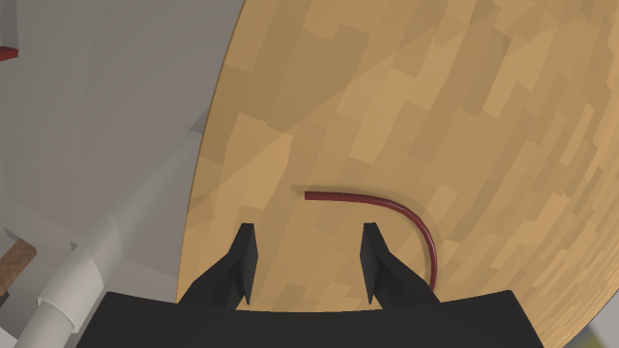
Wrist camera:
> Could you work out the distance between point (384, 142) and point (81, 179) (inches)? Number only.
57.1
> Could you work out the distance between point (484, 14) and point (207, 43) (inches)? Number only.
36.2
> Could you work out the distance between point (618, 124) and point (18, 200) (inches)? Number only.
94.1
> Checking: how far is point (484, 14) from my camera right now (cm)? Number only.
16.6
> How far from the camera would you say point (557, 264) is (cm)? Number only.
29.7
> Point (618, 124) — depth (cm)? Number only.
20.2
